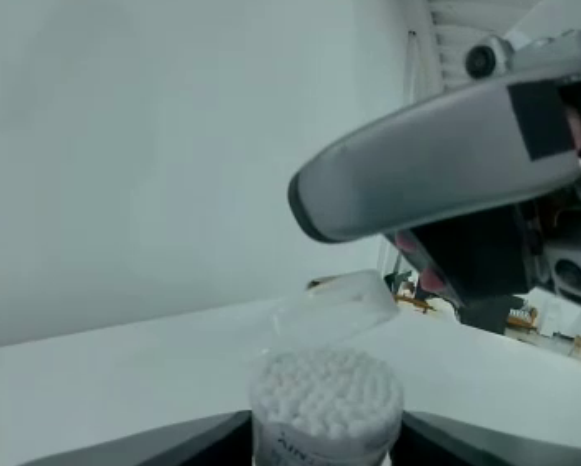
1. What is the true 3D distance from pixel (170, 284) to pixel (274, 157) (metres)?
That's roughly 0.359 metres.
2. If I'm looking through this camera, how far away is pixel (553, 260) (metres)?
Pixel (553, 260) sits about 0.072 metres away.
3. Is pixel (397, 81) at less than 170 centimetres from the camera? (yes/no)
yes
